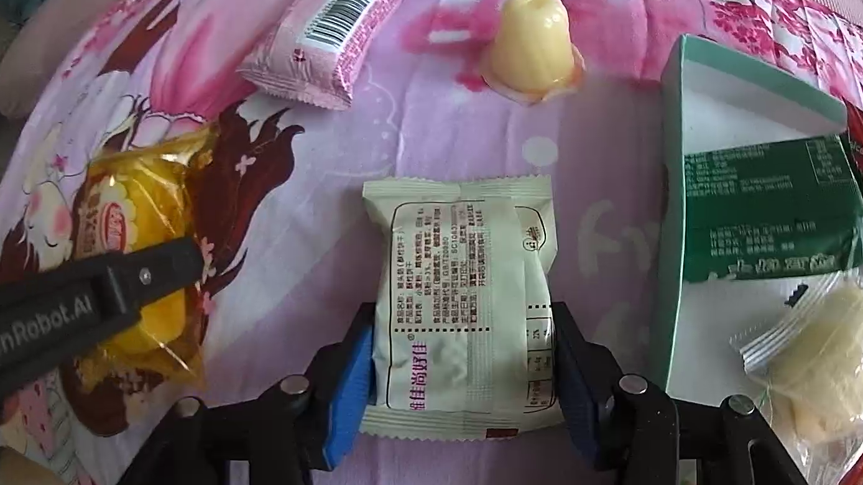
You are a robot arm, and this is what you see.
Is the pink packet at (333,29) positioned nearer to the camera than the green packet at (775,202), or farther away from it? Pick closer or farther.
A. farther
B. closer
A
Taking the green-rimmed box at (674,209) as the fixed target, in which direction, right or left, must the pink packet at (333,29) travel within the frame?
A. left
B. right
B
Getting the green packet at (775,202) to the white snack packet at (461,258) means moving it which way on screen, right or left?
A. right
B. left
B
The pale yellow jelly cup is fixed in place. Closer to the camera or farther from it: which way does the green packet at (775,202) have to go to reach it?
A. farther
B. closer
A
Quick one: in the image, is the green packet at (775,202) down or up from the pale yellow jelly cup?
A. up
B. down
B
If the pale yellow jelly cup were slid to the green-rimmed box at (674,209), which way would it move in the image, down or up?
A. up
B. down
B
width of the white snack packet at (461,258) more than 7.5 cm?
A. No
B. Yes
A
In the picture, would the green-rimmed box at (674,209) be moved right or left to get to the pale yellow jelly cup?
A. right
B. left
B
